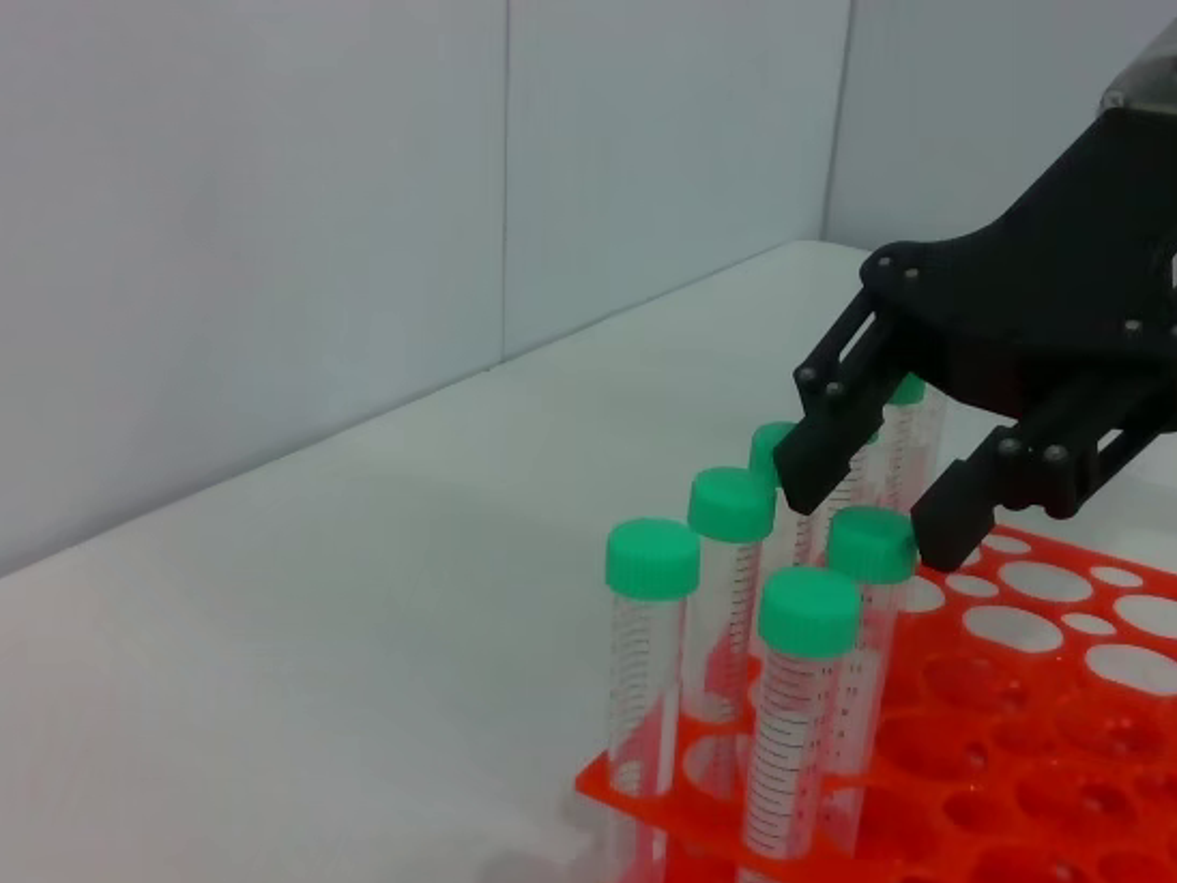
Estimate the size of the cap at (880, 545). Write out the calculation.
Physical size ≈ 2.0 cm
Opposite edges: (827, 545), (916, 545)
Size in pixels = 916 − 827 = 89 px
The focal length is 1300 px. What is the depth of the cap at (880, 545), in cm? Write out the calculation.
Distance from the camera = focal length × physical size ÷ size in pixels = 1300 × 2.0 ÷ 89 = 29.2 cm
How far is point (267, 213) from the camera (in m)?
0.542
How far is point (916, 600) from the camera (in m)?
0.415
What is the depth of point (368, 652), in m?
0.457
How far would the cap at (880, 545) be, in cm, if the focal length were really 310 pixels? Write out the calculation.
Distance from the camera = focal length × physical size ÷ size in pixels = 310 × 2.0 ÷ 89 = 7.0 cm
